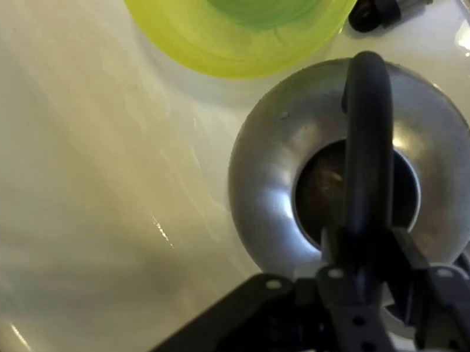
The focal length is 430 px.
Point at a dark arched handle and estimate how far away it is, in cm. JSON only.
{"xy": [366, 100], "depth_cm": 15.9}
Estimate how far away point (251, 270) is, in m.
0.405
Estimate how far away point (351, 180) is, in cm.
15.6
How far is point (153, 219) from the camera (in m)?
0.408
